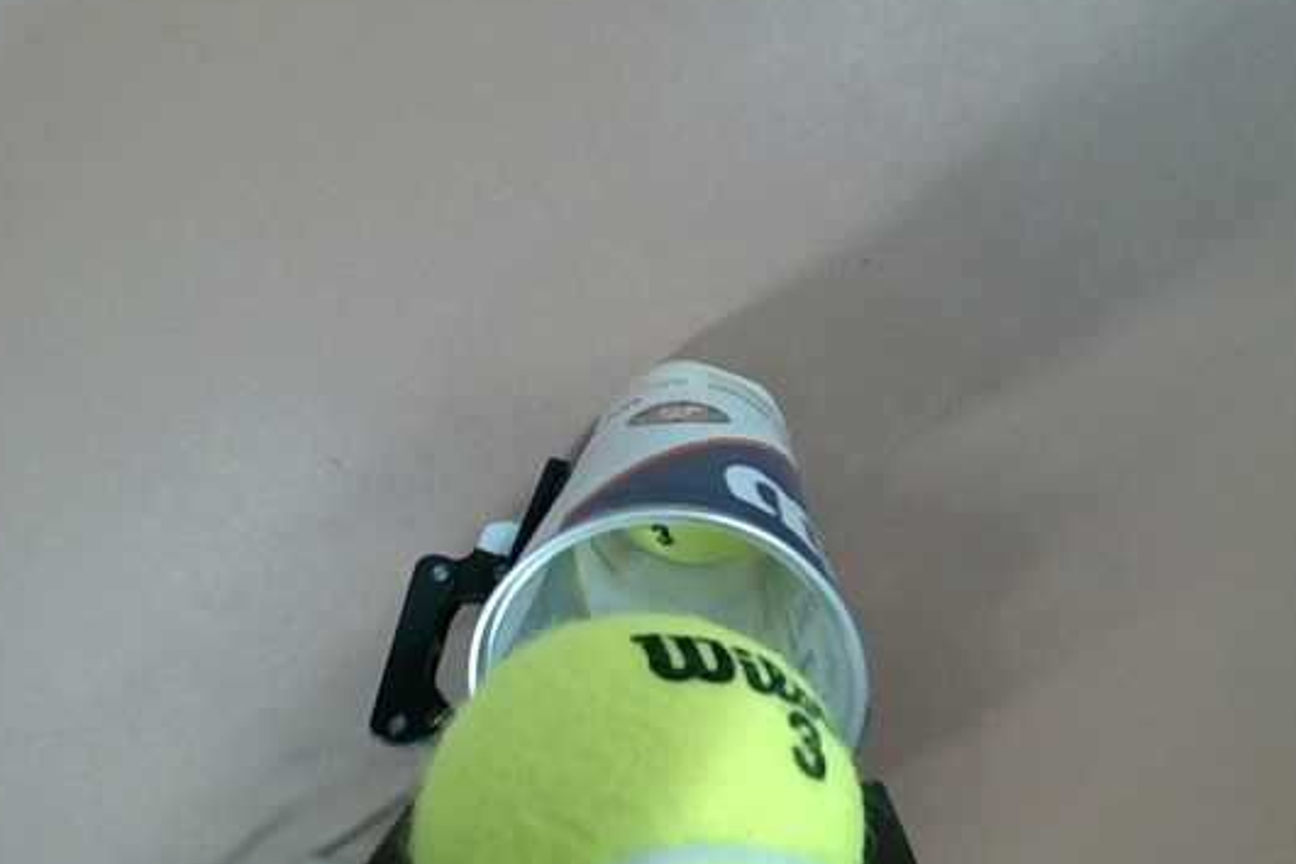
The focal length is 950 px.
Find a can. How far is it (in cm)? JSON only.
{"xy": [694, 450], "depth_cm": 22.0}
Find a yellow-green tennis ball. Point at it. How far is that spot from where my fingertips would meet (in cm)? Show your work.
Where the fingertips would meet: pixel (651, 821), depth: about 16.4 cm
Yellow-green tennis ball: pixel (640, 833), depth: about 12.2 cm
Forward = object depth - fingertip depth = 12.2 - 16.4 = -4.2 cm
Right of the fingertips: about 0.1 cm
Down from the fingertips: about -1.4 cm
Straight-line distance = sqrt(forward^2 + right^2 + down^2) = sqrt((-4.2)^2 + 0.1^2 + (-1.4)^2) = 4.4 cm
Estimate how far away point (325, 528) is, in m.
0.384
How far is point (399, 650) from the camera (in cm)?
30.9
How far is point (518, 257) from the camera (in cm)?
35.8
